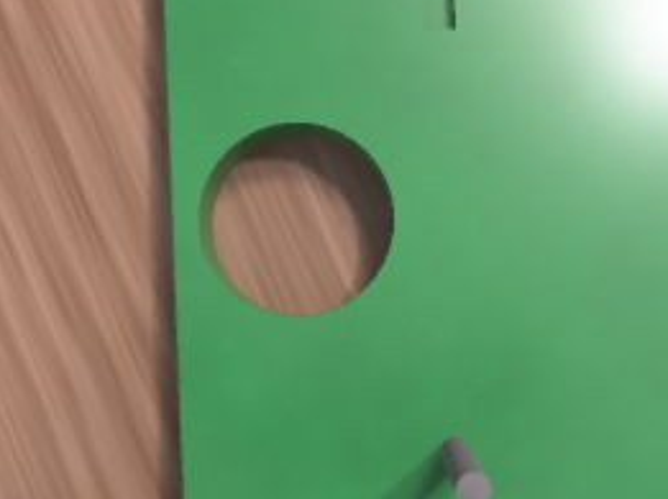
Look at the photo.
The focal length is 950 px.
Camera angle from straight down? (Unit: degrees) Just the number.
3
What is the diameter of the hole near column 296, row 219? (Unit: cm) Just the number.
4.3
